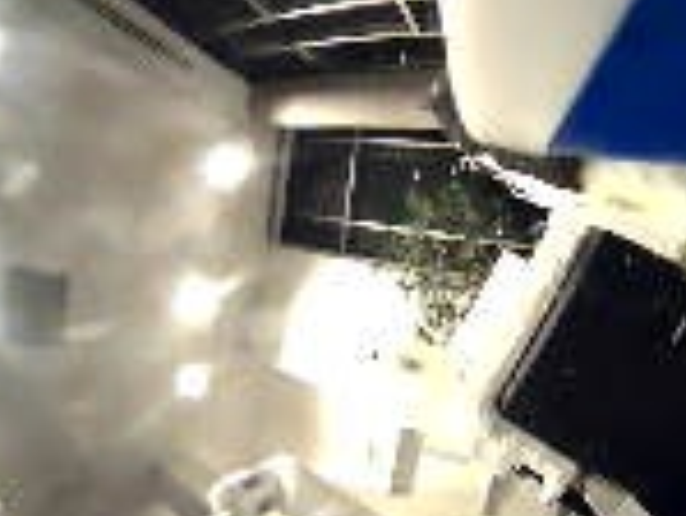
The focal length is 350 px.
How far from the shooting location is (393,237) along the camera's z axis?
3.829 metres

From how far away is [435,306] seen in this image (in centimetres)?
253.5

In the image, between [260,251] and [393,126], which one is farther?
[260,251]

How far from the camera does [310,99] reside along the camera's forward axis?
3323mm

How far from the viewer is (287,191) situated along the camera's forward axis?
448.2cm

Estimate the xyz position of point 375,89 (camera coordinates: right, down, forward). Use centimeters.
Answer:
(22.5, -149.4, 295.7)

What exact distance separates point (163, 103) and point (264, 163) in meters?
1.381

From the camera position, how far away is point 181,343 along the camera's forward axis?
3614 millimetres

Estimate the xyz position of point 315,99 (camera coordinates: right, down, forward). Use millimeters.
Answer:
(-331, -1515, 3294)

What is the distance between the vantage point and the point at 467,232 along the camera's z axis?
250.9 centimetres

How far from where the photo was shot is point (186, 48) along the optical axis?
311.2 centimetres

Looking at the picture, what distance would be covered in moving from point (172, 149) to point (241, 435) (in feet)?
10.831

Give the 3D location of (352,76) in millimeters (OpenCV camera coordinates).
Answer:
(9, -1694, 3102)

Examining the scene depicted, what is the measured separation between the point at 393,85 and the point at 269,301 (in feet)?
9.223

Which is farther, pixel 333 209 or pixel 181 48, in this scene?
pixel 333 209

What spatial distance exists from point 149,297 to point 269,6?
276.2 centimetres

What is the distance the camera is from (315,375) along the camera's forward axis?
394.7 cm

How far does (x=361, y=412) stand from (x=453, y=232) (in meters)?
2.233

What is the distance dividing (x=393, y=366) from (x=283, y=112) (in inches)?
111.53

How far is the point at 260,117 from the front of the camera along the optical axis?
147.67 inches
